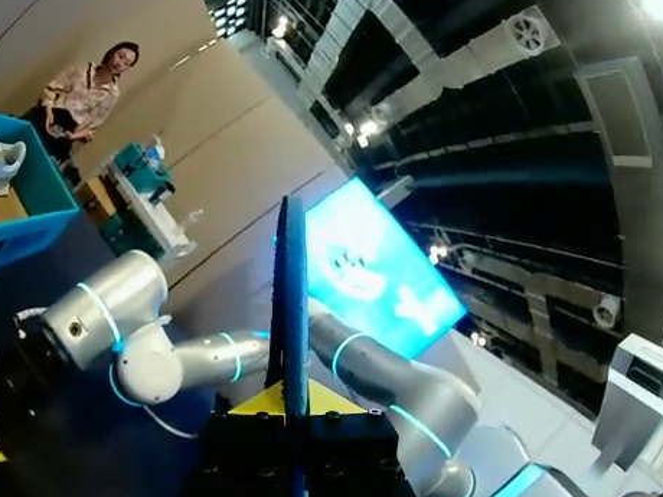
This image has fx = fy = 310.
depth separation pixel <91, 199> to pixel <228, 78>:
0.78 m
pixel <398, 324> depth (from camera):
1.61 m
closer: pixel <234, 51> or pixel <100, 437>:
pixel <100, 437>
pixel <173, 77> depth (from camera):
2.03 m
depth of pixel <523, 329>:
5.45 m
direct distance pixel <228, 78>–pixel <523, 329>:
6.73 m
real distance pixel <173, 77> to pixel <100, 437>:
2.63 m
pixel <91, 199> / pixel <234, 51> distance:
1.73 m
